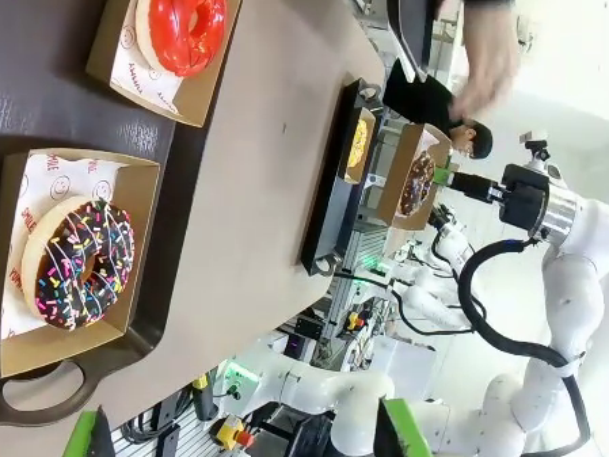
Depth-wise, the surface at x=328, y=300 or the surface at x=304, y=219: which comes first? Answer: the surface at x=304, y=219
Depth-wise, the surface at x=343, y=22 or the surface at x=205, y=69: which comes first? Answer: the surface at x=205, y=69
Depth-wise, the surface at x=248, y=376 or the surface at x=545, y=31: which comes first? Answer: the surface at x=248, y=376
How far does the surface at x=248, y=376 sit from the surface at x=343, y=22? Use centimetres. Roughly is fine. Answer: 78 cm
what is distance of the surface at x=181, y=419 to the camera
Use centimetres. Roughly is fine. Answer: 96 cm
distance from the surface at x=304, y=219 to the surface at x=328, y=300? Use centimetres. Roughly is fine. Answer: 184 cm
